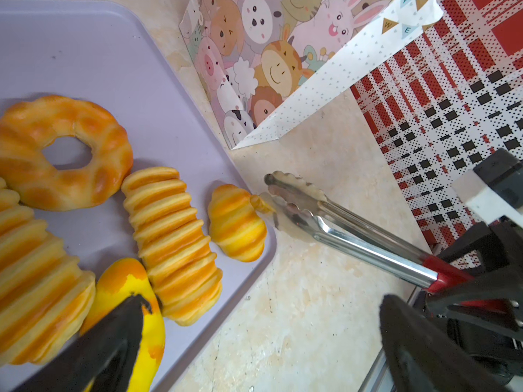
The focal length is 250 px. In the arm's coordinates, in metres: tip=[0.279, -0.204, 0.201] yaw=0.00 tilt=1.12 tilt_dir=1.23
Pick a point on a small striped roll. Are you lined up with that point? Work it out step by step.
Small striped roll: pixel (235, 223)
Going straight down, the gripper lands at: (151, 323)
Error right in the picture ≈ 0.070 m
Error up in the picture ≈ 0.091 m
Picture right, in the arm's axes = (cos(yaw), sin(yaw)) = (cos(0.00), sin(0.00)) = (1.000, 0.000)
Picture up, in the arm's axes = (-sin(yaw), cos(yaw)) = (0.000, 1.000)
Move = error right × picture right + error up × picture up = 0.070 × (1.000, 0.000) + 0.091 × (0.000, 1.000) = (0.070, 0.091) m
New position = tip + move = (0.279, -0.204) + (0.070, 0.091) = (0.349, -0.113) m
Distance to move = √(0.070² + 0.091²) = 0.115 m
Lined up (within 0.02 m)? 0.115 ≥ 0.02, so no
